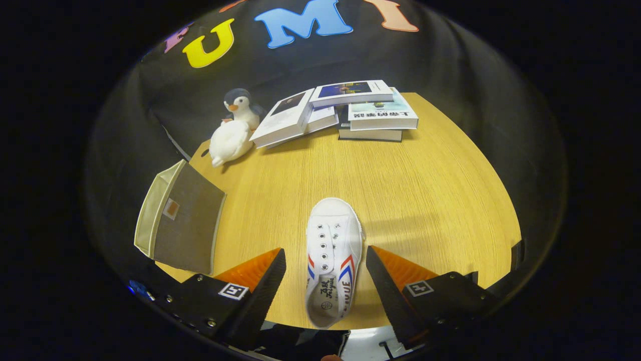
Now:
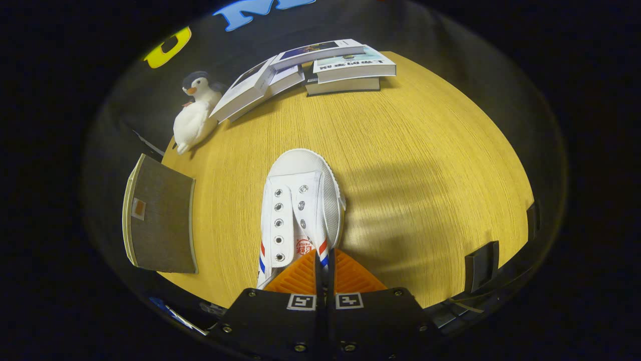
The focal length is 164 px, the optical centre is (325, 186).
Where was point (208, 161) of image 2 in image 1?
[241, 180]
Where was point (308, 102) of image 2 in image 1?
[338, 145]
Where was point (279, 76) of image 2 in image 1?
[317, 115]
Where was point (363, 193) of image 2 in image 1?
[376, 230]
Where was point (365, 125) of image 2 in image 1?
[385, 174]
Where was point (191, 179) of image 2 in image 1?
[222, 193]
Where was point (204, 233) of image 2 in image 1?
[229, 243]
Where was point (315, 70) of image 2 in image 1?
[350, 117]
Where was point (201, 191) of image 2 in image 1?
[231, 205]
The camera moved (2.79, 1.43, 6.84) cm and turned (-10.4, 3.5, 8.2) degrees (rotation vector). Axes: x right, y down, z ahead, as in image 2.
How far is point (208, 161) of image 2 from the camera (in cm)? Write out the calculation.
In image 1: (241, 180)
Lens distortion: too large to triangulate
Estimated depth ≈ 34.2 cm
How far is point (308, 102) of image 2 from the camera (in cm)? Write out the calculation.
In image 1: (338, 145)
Lens distortion: too large to triangulate
Estimated depth ≈ 30.9 cm
